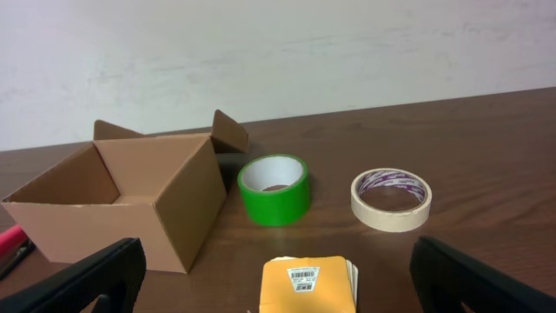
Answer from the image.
- the white tape roll width across: 0.084m.
- farther from lens, the small brown cardboard container or the white tape roll: The small brown cardboard container.
- the white tape roll located at (394, 222) → the small brown cardboard container located at (135, 187) length: 0.373m.
